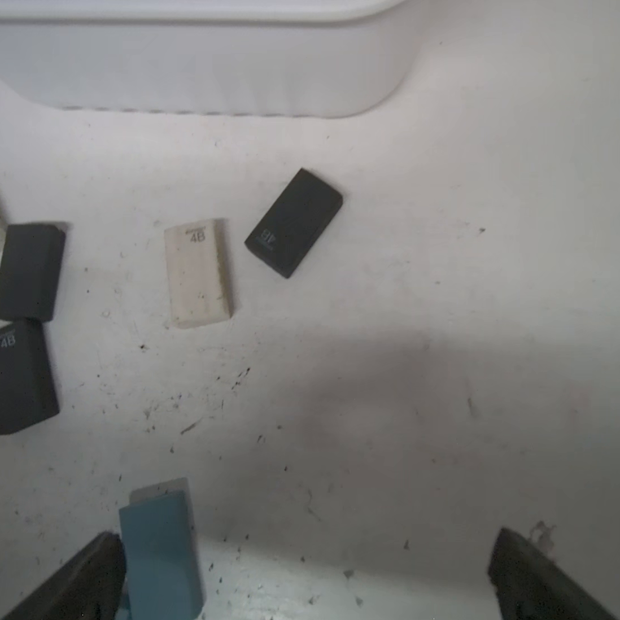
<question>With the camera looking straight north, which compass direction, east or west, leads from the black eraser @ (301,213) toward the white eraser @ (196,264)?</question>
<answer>West</answer>
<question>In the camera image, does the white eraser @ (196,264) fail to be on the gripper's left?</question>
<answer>No</answer>
